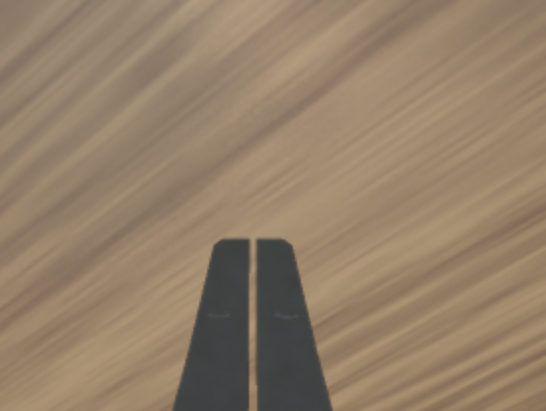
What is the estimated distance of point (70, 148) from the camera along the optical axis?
190 millimetres

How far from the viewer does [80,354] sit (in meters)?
0.24

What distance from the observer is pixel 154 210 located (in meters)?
0.20

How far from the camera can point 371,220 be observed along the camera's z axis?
20.6 centimetres

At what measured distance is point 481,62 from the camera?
17.7 centimetres

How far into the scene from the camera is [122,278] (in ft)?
0.71
